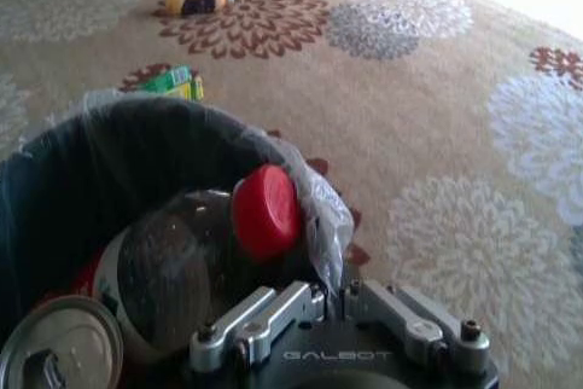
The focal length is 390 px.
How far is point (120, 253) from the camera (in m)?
0.200
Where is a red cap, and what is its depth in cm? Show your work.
Position in the image: (267, 208)
Endpoints: (234, 226), (295, 198)
Apparent span = sqrt((295 - 234)^2 + (226 - 198)^2) = 67 px
Physical span ≈ 2.9 cm
Depth = focal length * physical span / apparent span = 390 * 2.9 / 67 = 16.9 cm
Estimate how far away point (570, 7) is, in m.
1.503
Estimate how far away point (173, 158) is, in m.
0.227
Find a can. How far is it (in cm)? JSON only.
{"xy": [85, 367], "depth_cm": 17.9}
